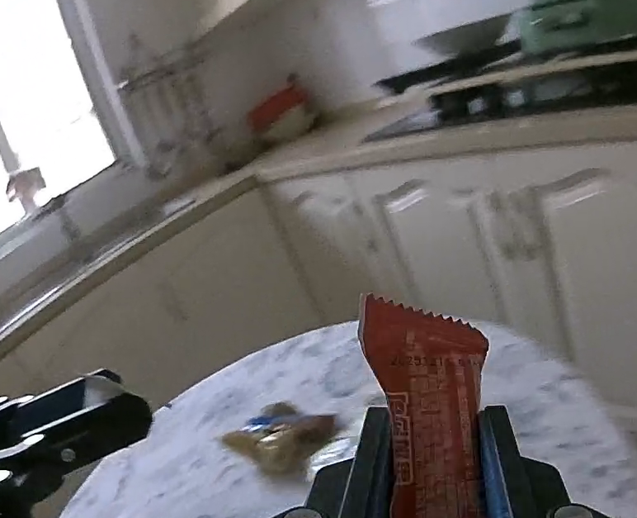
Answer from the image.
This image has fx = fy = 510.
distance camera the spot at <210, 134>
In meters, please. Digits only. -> 1.967
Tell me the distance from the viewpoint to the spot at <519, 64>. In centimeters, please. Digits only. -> 87.7
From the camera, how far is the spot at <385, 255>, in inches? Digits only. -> 49.1
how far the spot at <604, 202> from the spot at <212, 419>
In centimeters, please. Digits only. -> 66.9
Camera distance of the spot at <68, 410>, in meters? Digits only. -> 0.183
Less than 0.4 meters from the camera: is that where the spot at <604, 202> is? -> no
